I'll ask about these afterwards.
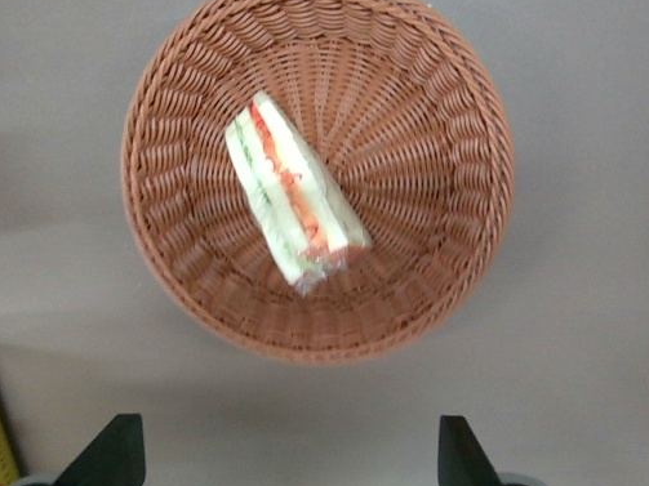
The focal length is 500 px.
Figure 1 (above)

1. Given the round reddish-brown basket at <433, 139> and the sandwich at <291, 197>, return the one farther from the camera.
round reddish-brown basket
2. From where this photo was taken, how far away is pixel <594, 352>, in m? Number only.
0.462
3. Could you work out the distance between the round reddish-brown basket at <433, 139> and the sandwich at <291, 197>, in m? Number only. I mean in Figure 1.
0.138
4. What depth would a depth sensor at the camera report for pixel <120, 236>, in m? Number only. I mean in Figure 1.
0.451
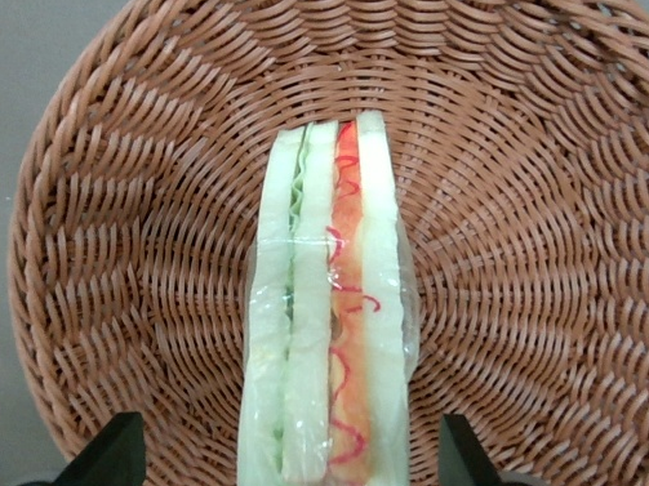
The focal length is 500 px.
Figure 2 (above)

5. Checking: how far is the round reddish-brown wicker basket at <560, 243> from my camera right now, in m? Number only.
0.225
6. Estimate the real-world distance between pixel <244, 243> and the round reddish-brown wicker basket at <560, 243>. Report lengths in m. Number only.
0.145
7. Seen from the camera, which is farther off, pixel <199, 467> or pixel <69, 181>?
pixel <199, 467>
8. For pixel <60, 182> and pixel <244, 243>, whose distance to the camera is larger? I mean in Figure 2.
pixel <244, 243>
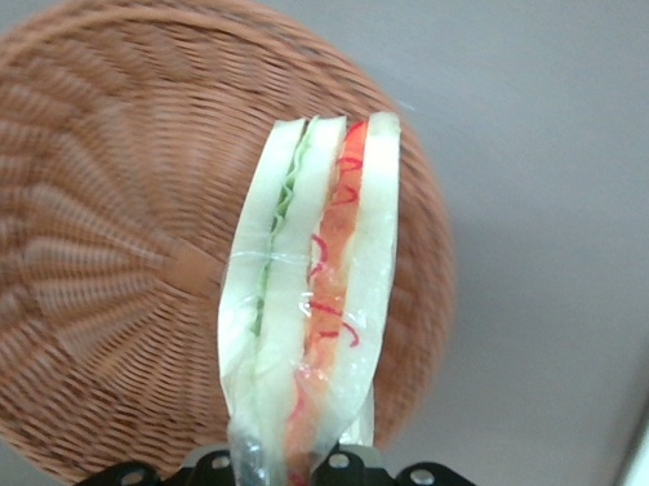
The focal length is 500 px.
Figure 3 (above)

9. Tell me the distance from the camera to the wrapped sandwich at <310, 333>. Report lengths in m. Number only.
0.139
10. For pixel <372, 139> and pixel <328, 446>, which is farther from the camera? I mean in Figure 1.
pixel <328, 446>
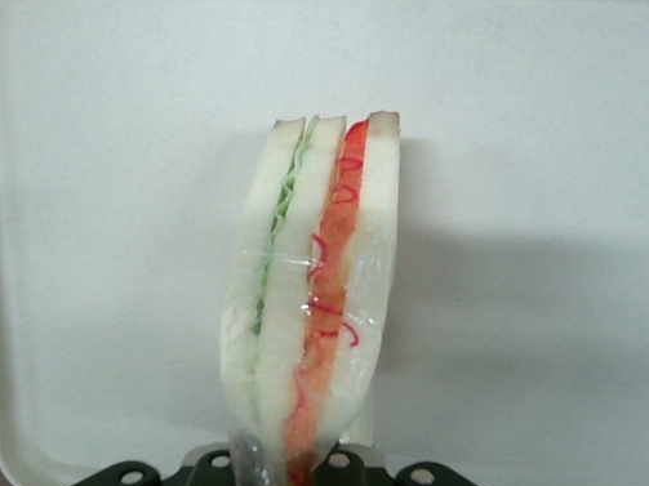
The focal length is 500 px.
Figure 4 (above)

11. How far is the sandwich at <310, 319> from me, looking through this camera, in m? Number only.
0.138
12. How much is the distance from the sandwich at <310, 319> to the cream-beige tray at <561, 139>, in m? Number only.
0.142
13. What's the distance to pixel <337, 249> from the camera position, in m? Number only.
0.147
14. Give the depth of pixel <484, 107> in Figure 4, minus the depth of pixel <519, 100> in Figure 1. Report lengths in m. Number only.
-0.190
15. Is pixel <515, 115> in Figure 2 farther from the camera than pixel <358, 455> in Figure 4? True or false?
True.
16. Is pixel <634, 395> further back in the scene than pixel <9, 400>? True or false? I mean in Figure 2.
False.
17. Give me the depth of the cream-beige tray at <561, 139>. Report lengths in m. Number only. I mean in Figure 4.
0.211
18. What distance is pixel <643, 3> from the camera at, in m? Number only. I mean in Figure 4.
0.198
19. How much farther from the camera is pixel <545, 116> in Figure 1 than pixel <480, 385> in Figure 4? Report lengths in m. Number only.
0.168
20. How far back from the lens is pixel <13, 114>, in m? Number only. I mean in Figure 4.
0.232
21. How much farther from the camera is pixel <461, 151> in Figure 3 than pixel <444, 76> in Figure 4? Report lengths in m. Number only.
0.088
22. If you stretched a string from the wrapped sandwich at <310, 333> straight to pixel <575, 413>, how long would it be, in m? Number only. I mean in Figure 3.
0.275
